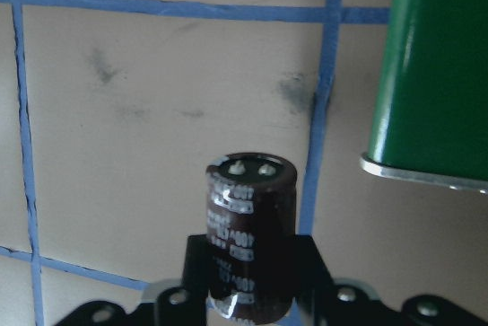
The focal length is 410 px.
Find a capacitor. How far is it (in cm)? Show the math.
Pixel: (251, 199)
Opposite edges: (207, 238), (291, 238)
Size in pixels = 291 − 207 = 84 px
Real size ≈ 2.8 cm
Depth = focal length × real size ÷ size in pixels = 410 × 2.8 ÷ 84 = 13.7 cm
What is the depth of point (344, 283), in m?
0.119
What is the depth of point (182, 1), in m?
0.291
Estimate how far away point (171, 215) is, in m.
0.335
